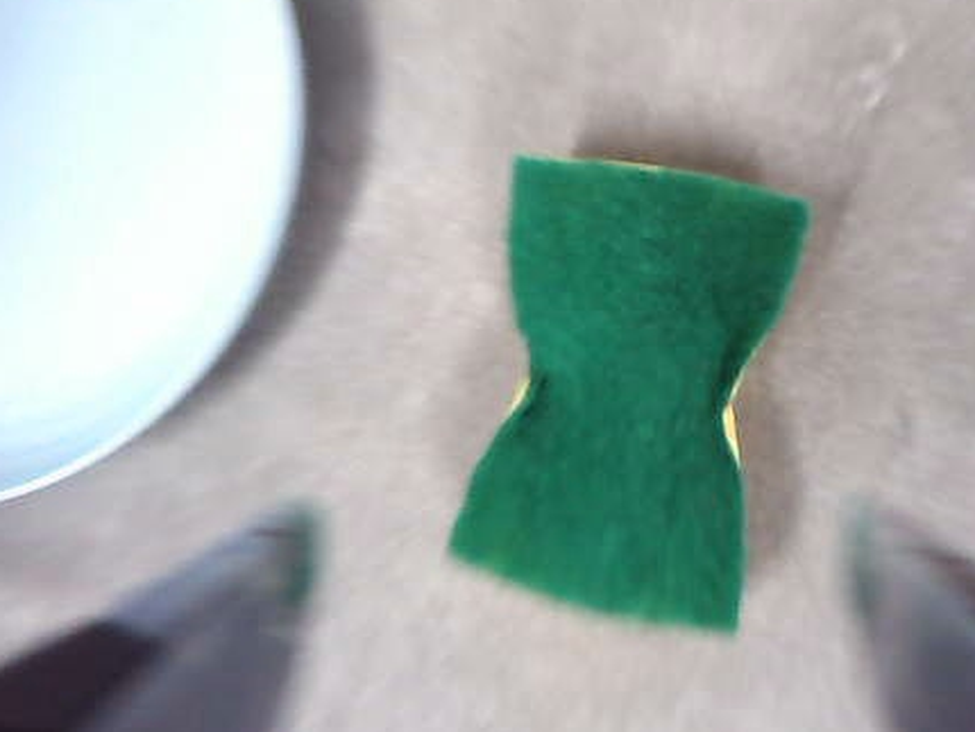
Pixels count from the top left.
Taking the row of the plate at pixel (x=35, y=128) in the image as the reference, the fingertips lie below it.
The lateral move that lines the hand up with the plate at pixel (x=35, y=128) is 150 mm to the left.
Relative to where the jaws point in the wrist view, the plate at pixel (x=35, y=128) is 21 mm up.
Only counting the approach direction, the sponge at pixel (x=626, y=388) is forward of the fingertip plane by 90 mm.
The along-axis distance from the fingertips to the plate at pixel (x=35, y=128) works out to 167 mm.
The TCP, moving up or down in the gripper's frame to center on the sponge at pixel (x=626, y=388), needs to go 22 mm down.
